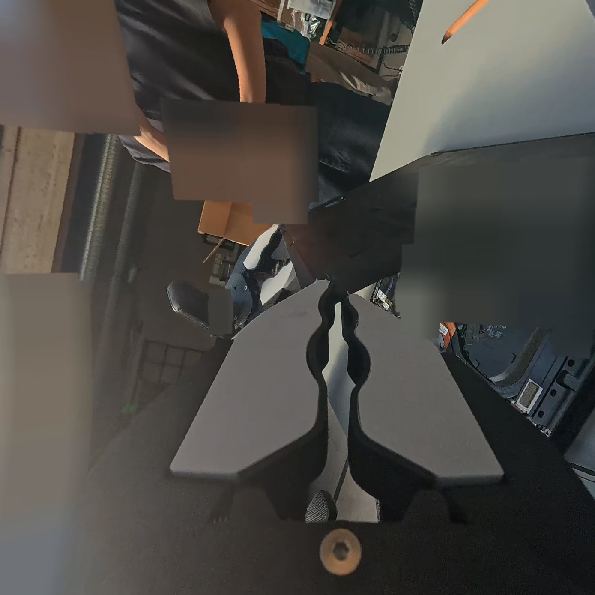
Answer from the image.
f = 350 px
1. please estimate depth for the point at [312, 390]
The estimated depth of the point at [312, 390] from the camera is 3.1 inches.
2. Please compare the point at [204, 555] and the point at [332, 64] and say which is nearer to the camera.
Between the point at [204, 555] and the point at [332, 64], the one more in the foreground is the point at [204, 555].
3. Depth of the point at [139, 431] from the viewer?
Measured from the camera, the point at [139, 431] is 2.9 inches away.
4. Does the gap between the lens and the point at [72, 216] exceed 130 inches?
yes
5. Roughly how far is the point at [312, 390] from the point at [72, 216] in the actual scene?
The point at [72, 216] lies at a distance from the point at [312, 390] of about 203.9 inches.
